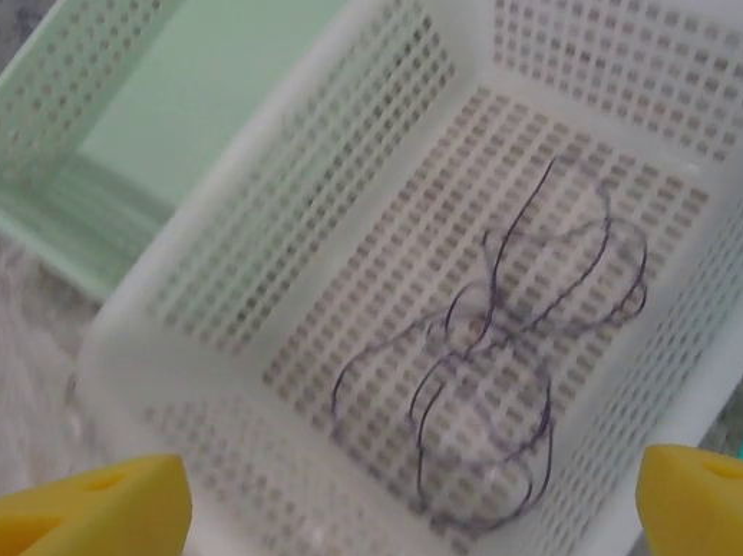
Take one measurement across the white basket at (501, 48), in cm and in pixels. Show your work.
Actual size ≈ 26.2 cm
Edges: (248, 126), (707, 424)
Size in the image = √((707 − 248)² + (424 − 126)²) = 547 px
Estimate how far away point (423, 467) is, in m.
0.32
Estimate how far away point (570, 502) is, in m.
0.25
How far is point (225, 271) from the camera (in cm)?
33.0
